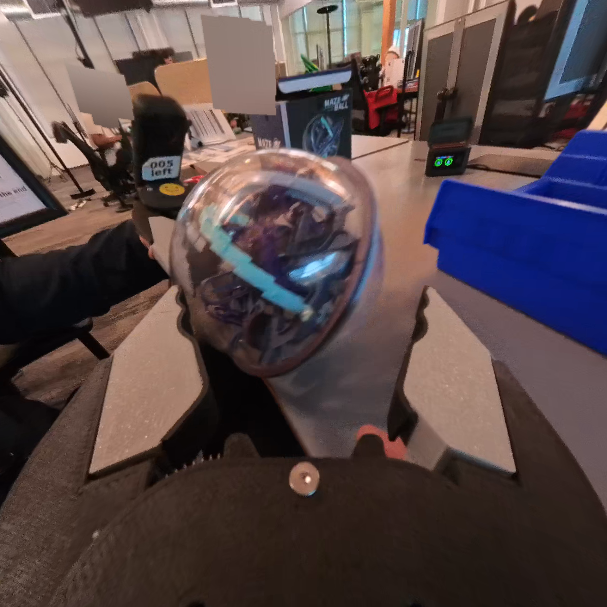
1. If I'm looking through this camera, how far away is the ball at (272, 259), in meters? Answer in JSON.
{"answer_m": 0.140}
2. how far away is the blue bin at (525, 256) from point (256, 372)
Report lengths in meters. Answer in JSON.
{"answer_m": 0.230}
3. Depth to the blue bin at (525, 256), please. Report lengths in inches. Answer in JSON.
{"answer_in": 8.1}
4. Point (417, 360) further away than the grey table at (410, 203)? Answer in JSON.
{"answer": false}
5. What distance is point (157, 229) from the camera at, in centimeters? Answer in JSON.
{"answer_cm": 24.5}
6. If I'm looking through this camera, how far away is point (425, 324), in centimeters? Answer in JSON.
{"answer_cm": 9.8}
